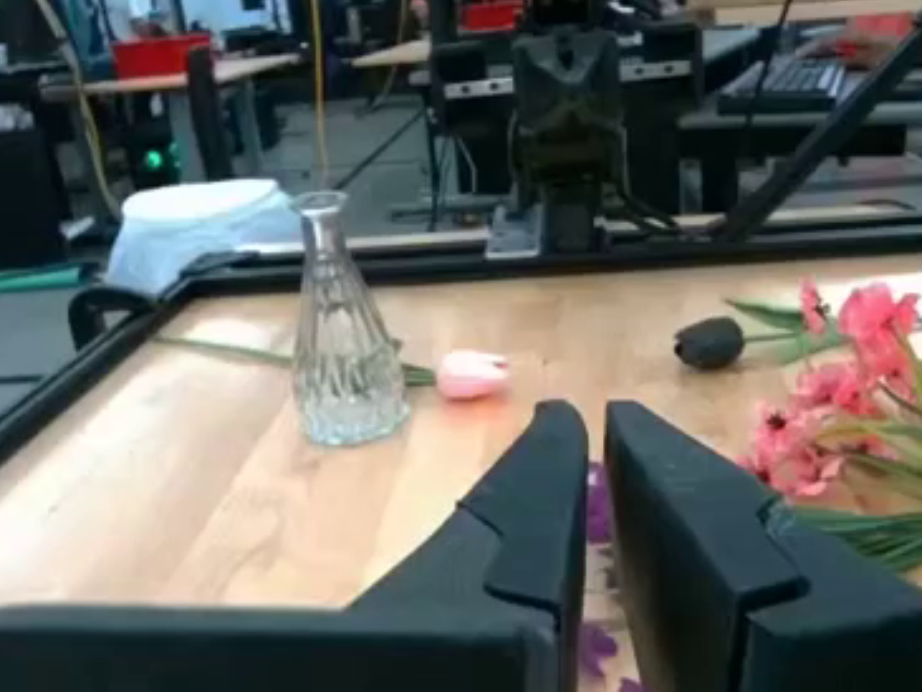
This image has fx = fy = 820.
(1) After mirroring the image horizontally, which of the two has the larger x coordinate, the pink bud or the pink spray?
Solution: The pink bud.
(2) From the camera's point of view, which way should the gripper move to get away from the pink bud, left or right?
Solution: Right.
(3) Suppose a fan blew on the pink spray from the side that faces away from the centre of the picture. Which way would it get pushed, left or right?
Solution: Left.
